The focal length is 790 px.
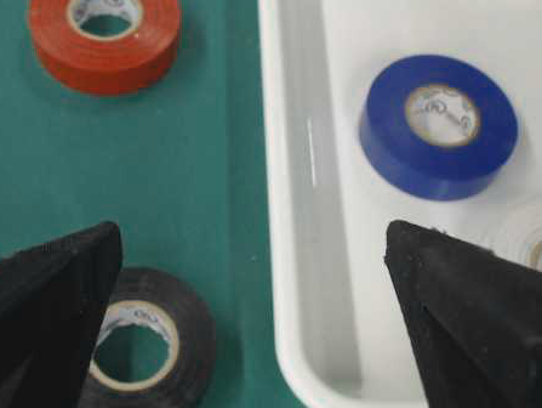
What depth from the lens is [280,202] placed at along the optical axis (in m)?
0.31

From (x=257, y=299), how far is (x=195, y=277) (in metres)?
0.03

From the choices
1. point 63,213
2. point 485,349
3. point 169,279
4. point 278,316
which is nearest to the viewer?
point 485,349

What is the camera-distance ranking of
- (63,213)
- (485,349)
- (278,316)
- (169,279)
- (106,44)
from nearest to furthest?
(485,349), (278,316), (169,279), (63,213), (106,44)

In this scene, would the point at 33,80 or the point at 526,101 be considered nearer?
the point at 33,80

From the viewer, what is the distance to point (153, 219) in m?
0.34

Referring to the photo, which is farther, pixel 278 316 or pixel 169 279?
pixel 169 279

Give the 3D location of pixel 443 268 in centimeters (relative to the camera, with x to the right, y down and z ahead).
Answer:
(2.6, 1.0, 11.9)

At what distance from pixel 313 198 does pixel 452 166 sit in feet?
0.21

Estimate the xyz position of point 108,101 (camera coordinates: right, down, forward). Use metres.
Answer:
(-0.077, -0.048, 0.373)

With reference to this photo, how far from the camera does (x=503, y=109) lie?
14.79 inches

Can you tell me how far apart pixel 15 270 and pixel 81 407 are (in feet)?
0.59

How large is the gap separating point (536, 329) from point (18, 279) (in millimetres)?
71

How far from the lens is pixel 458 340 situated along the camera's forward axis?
0.372 ft

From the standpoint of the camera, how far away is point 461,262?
0.12m

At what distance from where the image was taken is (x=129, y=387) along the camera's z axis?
0.29m

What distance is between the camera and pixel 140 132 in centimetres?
36.6

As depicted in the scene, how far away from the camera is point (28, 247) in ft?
1.08

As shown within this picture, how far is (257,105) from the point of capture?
38.4 cm

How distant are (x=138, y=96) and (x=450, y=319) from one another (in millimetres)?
284

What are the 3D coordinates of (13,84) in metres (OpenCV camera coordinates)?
(-0.121, -0.056, 0.371)

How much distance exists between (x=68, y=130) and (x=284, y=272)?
132 millimetres
